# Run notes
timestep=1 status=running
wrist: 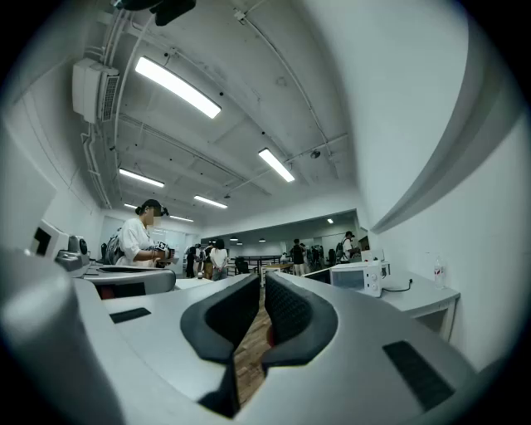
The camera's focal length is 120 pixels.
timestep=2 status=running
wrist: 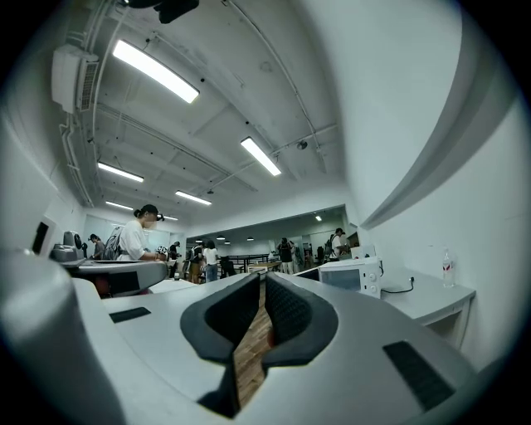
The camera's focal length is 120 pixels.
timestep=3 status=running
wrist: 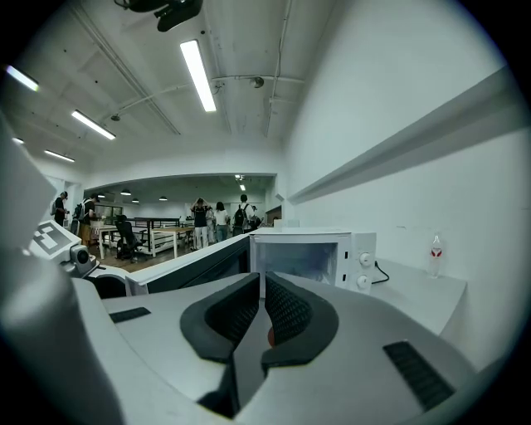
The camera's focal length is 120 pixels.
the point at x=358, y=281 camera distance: 31 cm
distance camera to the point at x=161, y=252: 283 cm
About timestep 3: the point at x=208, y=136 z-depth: 283 cm
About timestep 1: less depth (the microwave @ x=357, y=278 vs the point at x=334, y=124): The microwave @ x=357, y=278
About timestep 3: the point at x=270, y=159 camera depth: 289 cm
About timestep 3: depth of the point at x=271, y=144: 292 cm
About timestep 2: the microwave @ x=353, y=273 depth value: 74 cm
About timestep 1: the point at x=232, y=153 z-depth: 280 cm
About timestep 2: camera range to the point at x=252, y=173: 355 cm
